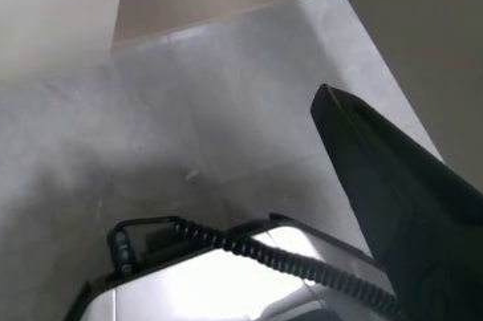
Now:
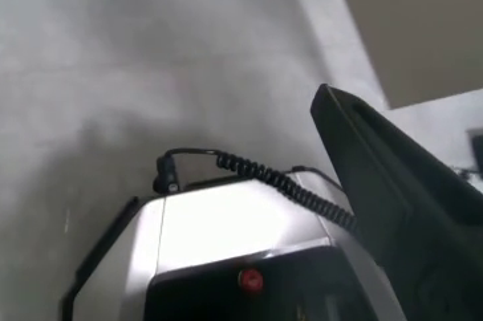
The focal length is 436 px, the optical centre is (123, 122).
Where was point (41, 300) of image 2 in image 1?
out of view
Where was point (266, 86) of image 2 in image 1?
[247, 154]
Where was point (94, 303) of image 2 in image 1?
out of view
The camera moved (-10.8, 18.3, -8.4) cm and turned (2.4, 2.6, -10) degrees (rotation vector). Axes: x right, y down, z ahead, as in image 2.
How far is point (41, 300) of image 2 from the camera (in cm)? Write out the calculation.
Same point in image 1: out of view, so can't triangulate
Estimated depth ≈ 73.5 cm
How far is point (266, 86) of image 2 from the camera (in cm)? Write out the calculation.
Same point in image 1: (247, 154)
Lens distortion: small
With the camera's turn undone = (247, 154) rotated by (-2.4, -2.6, 10) degrees = (218, 191)
Parallax in y = 191 − 86 = 105 px
Pixels from centre = 191 − 122 = 69 px
Depth = (focal length × move down − pixels from centre × move ahead) ÷ parallax = (436 × 18.3 − 69 × (-8.4)) ÷ 105 = (7978.8 − (-579.6)) ÷ 105 = 8558.4 ÷ 105 = 81.5 cm
